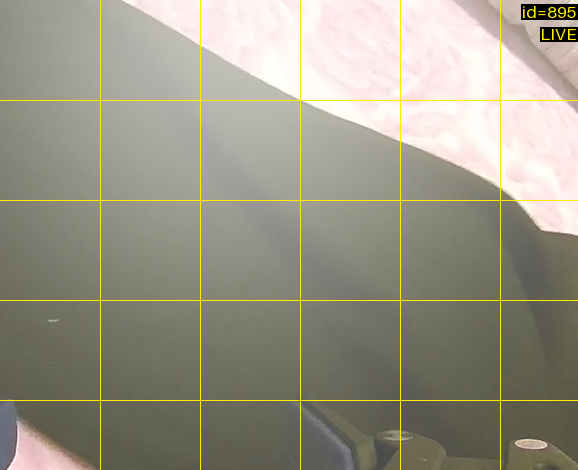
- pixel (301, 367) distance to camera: 291 millimeters
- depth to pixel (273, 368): 284 millimeters
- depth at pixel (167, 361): 261 millimeters
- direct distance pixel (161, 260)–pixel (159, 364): 48 millimeters
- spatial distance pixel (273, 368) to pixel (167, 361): 51 millimeters
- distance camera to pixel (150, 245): 276 millimeters
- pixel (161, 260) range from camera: 276 millimeters
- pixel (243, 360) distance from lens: 278 millimeters
